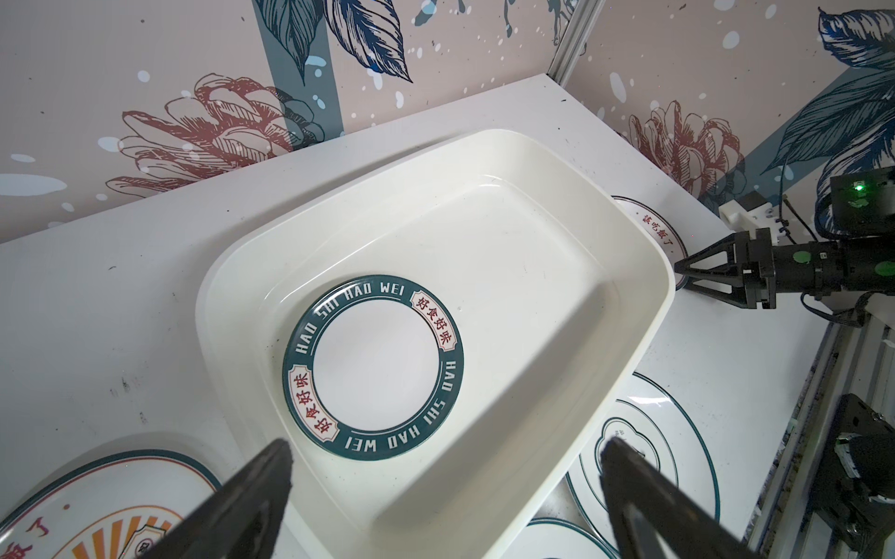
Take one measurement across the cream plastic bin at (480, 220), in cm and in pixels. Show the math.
Physical size ≈ 33.4 cm
Edge pixels: (358, 179), (537, 506)
Size in pixels = √((537 − 358)² + (506 − 179)²) = 373 px
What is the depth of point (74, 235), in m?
0.36
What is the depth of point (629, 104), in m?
0.70
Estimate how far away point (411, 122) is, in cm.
56.7
